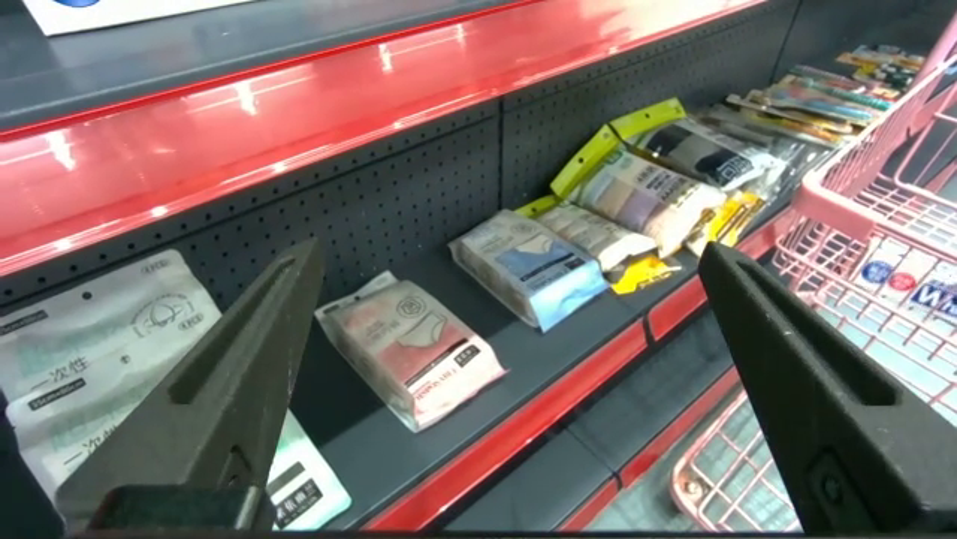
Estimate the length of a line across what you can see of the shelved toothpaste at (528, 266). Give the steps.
Actual size ~ 11.7 cm
Endpoints: (499, 300), (555, 236)
Size in pixels = sqrt((555 - 499)**2 + (300 - 236)**2) = 85 px
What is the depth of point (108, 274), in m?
0.476
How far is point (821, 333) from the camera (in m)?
0.093
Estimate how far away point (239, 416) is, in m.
0.083
